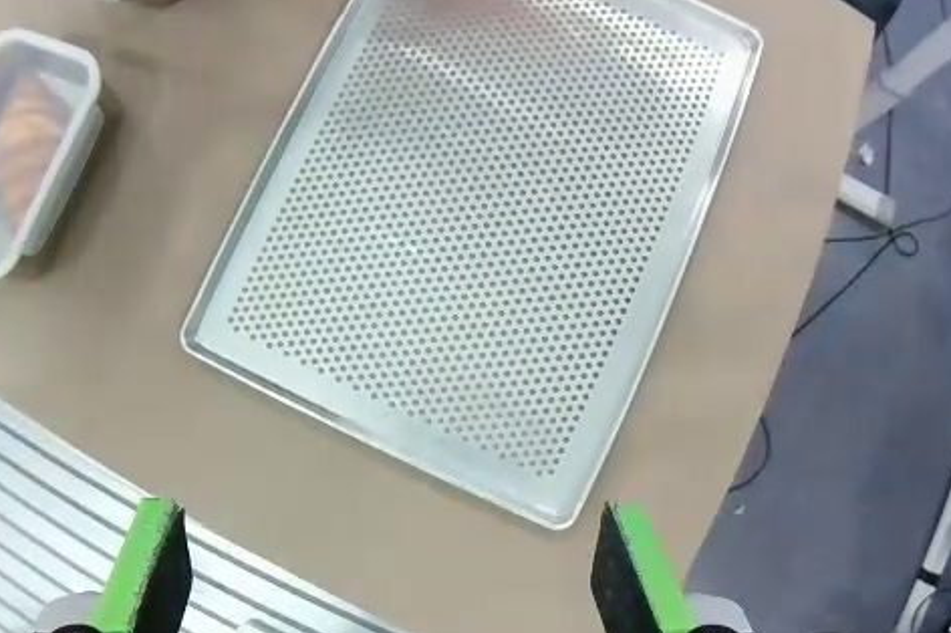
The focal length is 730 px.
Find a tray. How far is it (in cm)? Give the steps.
Position in the image: (446, 273)
Endpoints: (293, 109), (673, 290)
Size in pixels = sqrt((673 - 293)^2 + (290 - 109)^2) = 421 px
Real size ≈ 30.8 cm
Depth = focal length * real size / size in pixels = 730 * 30.8 / 421 = 53.4 cm
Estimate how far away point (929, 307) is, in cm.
128.2
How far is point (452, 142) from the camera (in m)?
0.521
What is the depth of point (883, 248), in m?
1.310
